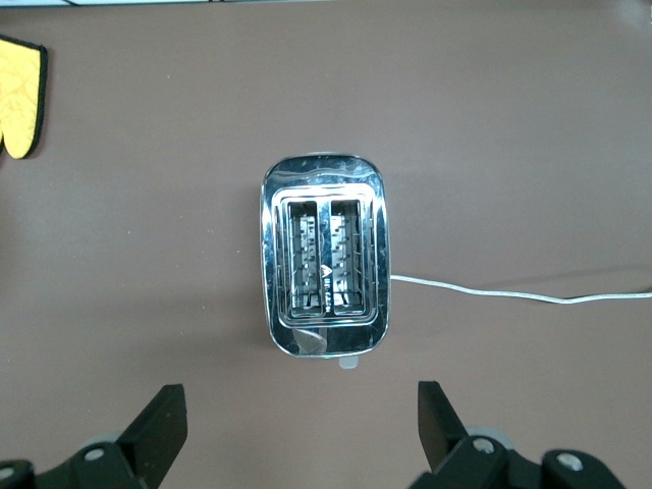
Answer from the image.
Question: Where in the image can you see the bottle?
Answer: Not found.

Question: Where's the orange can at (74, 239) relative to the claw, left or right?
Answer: Not in frame.

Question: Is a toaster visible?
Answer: Yep.

